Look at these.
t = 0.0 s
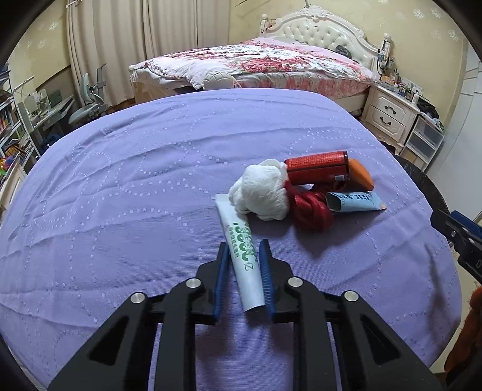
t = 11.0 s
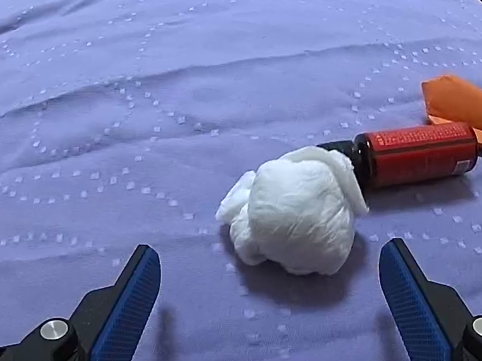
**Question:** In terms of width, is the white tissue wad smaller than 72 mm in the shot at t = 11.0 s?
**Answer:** Yes

